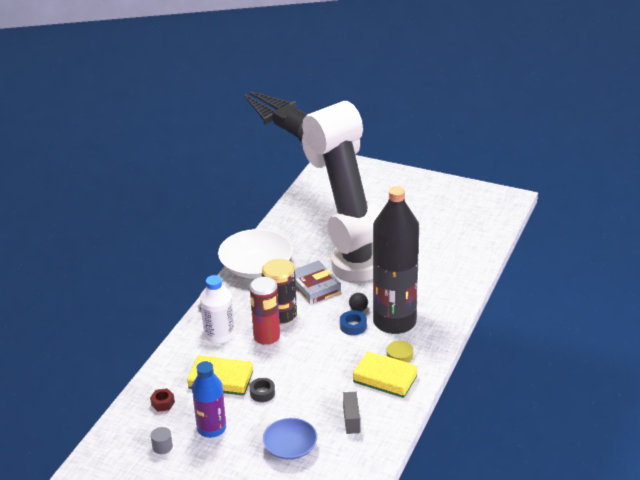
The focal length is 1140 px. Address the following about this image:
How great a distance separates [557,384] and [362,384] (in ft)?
3.851

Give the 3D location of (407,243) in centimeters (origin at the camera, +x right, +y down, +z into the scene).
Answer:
(16.3, 0.7, 212.6)

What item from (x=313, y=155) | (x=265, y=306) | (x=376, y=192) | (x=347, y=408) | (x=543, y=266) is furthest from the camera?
(x=543, y=266)

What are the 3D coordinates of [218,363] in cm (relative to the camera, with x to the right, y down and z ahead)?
(-19.2, 23.4, 215.7)

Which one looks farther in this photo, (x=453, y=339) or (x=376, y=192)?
(x=376, y=192)

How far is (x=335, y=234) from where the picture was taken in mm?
2361

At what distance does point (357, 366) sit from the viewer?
2.137 m

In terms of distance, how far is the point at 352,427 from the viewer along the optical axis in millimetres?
2025

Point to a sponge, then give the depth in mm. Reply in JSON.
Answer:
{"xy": [227, 372], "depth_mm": 2136}

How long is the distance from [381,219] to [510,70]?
8.812 ft

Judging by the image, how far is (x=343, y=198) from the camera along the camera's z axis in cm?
231.8

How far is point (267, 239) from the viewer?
2.476 metres

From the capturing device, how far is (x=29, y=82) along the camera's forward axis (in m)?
4.671

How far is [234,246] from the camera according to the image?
8.078 ft

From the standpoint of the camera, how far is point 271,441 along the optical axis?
201.2 cm

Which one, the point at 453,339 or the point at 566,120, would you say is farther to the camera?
the point at 566,120

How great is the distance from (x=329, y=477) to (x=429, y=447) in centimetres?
105.9

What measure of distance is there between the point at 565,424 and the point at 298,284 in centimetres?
104.4
